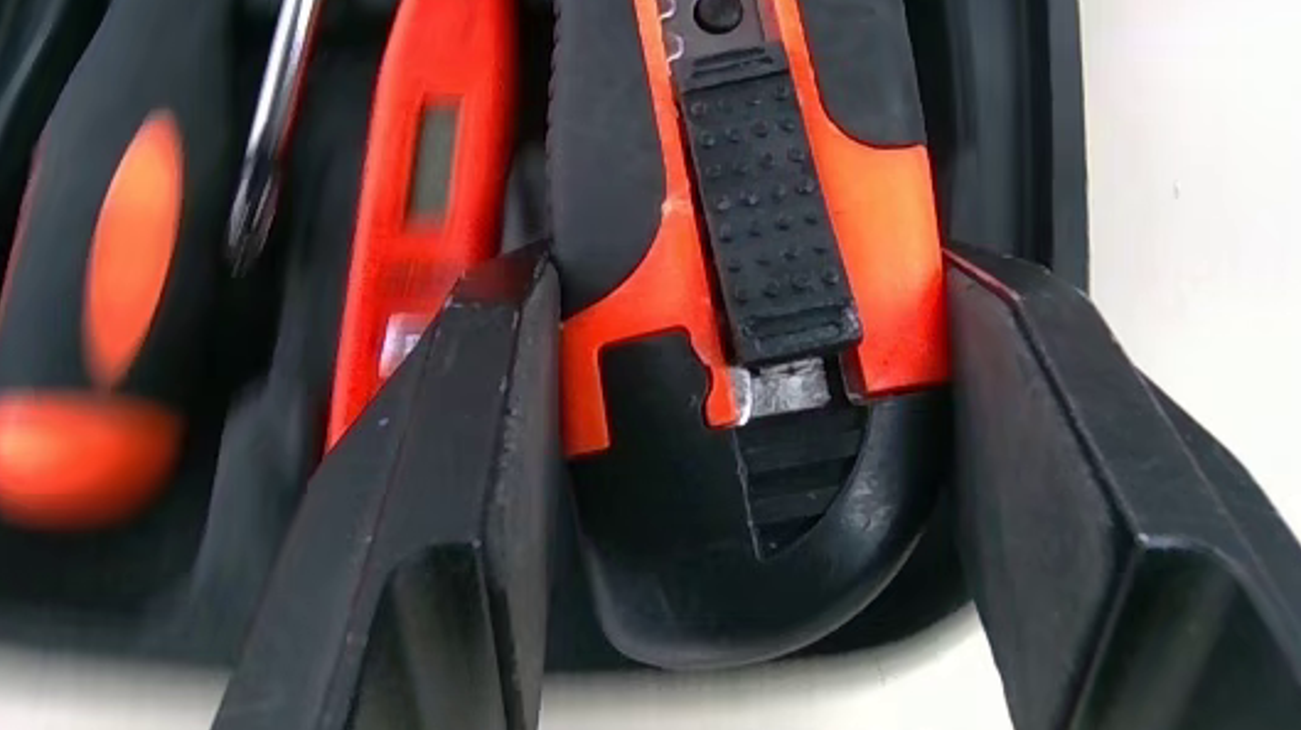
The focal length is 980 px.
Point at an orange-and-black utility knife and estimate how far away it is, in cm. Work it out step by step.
Position in the image: (724, 146)
Edges: (549, 152), (919, 127)
Size in the image = sqrt((919 - 549)^2 + (152 - 127)^2) = 371 px
True size: about 3.4 cm
Depth = focal length * true size / size in the image = 980 * 3.4 / 371 = 9.0 cm
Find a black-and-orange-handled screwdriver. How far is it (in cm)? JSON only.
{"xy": [111, 219], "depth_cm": 11.6}
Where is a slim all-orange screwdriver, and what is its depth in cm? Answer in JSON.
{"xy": [426, 146], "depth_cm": 12.1}
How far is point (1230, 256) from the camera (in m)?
0.13
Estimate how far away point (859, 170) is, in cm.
8.6
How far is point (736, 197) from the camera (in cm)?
8.5
